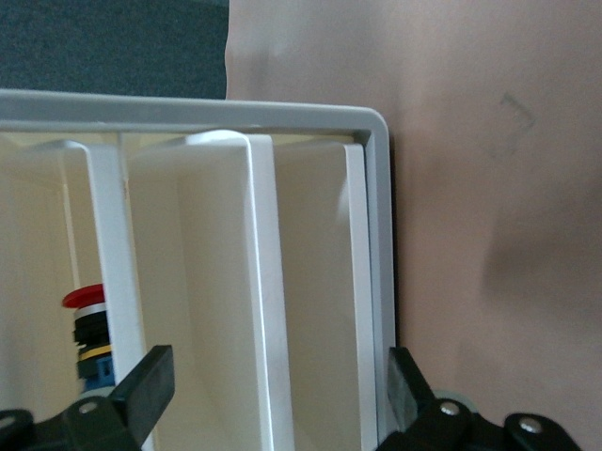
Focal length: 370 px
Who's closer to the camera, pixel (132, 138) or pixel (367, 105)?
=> Weighing pixel (132, 138) against pixel (367, 105) for camera distance, the nearer is pixel (132, 138).
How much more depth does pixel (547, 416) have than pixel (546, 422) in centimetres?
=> Pixel (547, 416) sits deeper in the scene than pixel (546, 422), by 5.3 cm.
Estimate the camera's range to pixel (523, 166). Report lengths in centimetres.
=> Pixel (523, 166) lies at roughly 15.1 cm from the camera.
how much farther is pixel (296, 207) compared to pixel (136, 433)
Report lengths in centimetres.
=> The depth gap between pixel (136, 433) and the farther pixel (296, 207) is 18.5 cm.
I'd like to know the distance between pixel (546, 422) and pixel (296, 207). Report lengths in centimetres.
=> Between pixel (546, 422) and pixel (296, 207), the distance is 20.0 cm.
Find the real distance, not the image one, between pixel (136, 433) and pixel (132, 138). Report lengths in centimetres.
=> The vector from pixel (136, 433) to pixel (132, 138) has a length of 13.2 cm.
